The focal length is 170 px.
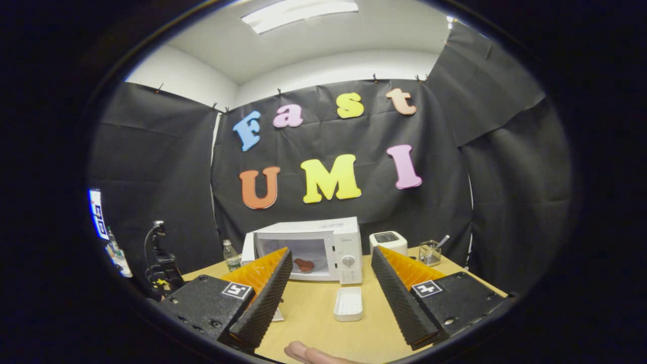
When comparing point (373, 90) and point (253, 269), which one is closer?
point (253, 269)

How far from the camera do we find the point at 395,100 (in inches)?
37.45

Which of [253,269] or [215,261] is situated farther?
[215,261]

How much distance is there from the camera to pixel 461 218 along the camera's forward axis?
737 mm

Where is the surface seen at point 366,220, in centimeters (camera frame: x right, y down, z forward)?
(25.0, 23.4, 91.9)

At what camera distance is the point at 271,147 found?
1.105 metres

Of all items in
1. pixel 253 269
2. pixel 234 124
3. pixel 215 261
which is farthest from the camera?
pixel 234 124

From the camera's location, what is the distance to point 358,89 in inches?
40.65

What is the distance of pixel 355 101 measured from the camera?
1.023 meters

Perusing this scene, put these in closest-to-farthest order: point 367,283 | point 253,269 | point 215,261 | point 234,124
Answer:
point 253,269 < point 367,283 < point 215,261 < point 234,124

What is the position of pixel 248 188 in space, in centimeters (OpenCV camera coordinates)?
(-53.6, 2.3, 105.2)

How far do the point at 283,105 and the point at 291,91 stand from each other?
176mm

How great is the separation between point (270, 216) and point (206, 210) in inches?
20.82

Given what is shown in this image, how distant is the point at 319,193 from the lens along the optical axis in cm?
101.6

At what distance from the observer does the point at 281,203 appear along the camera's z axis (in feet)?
3.382

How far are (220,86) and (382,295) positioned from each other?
8.615 feet

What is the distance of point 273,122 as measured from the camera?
3.720 ft

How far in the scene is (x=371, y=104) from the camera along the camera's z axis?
39.44 inches

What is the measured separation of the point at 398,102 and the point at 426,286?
1.248 m

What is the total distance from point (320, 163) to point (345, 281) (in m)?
0.792

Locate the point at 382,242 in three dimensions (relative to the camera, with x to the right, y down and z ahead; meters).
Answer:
(0.222, 0.245, 0.557)

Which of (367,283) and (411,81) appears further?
(411,81)

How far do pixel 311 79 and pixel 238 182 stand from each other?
1346 mm
